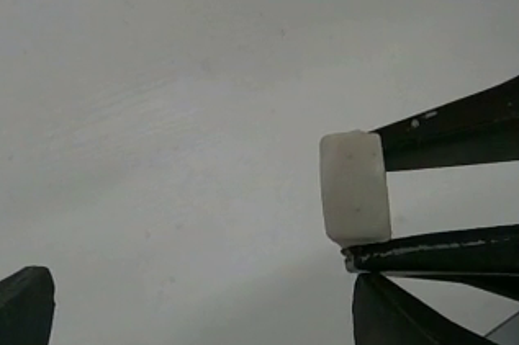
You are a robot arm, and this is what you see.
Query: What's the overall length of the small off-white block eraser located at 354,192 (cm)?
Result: Roughly 2.1 centimeters
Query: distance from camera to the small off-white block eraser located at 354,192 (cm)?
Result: Roughly 12.0 centimeters
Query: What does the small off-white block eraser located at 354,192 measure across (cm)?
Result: Roughly 1.2 centimeters
